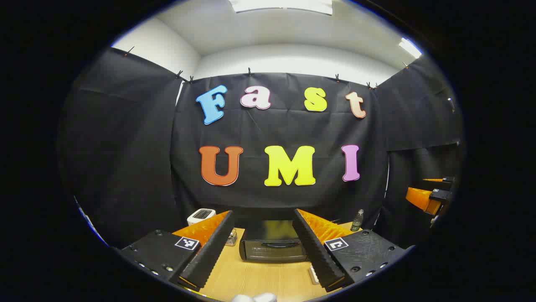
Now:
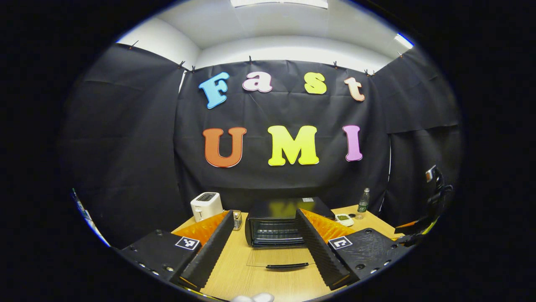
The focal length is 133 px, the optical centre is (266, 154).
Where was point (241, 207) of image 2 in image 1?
[237, 224]
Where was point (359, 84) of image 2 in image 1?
[361, 100]
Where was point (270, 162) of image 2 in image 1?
[266, 182]
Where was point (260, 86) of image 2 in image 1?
[258, 102]
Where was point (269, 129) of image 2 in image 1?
[266, 149]
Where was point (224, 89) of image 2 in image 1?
[221, 104]
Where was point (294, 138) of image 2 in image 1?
[291, 159]
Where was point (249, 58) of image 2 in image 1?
[248, 70]
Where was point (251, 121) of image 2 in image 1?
[248, 140]
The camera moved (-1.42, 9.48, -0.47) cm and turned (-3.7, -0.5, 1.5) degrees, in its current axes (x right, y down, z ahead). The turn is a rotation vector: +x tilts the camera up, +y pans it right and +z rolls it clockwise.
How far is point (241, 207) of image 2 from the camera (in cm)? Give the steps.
In image 1: (237, 224)
Lens distortion: too large to triangulate
Depth by eye ≈ 84.6 cm
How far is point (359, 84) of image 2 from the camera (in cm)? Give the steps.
In image 1: (361, 100)
Lens distortion: too large to triangulate
Depth by eye ≈ 86.9 cm
